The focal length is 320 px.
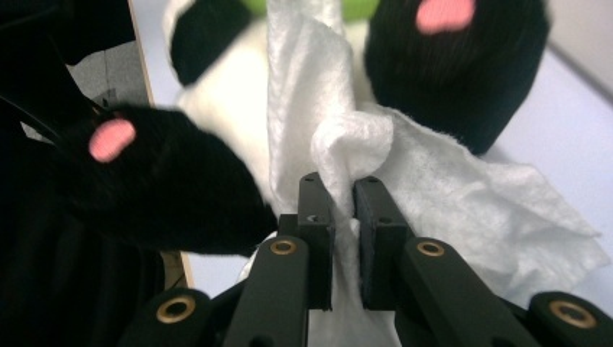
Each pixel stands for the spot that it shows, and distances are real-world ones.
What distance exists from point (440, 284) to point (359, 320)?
0.111 ft

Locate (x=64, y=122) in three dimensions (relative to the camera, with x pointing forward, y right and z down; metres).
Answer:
(0.449, -0.349, -0.074)

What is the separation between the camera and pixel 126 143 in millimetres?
91

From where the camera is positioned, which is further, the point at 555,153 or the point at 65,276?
the point at 65,276

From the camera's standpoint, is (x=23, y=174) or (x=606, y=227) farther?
(x=23, y=174)

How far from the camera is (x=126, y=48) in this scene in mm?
1488

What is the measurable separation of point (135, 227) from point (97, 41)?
1364mm

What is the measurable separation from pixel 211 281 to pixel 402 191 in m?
0.13

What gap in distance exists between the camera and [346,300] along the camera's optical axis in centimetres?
8.5

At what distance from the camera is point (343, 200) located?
0.10 m

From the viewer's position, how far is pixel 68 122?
452 mm

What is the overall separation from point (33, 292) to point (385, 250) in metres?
0.29

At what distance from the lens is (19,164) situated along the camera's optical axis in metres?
0.30

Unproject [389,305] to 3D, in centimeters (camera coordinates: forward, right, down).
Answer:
(7.9, 2.1, 3.3)

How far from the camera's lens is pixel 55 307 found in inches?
9.80

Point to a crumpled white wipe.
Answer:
(448,195)

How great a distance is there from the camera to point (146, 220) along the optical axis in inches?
3.81

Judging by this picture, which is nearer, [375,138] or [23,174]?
[375,138]
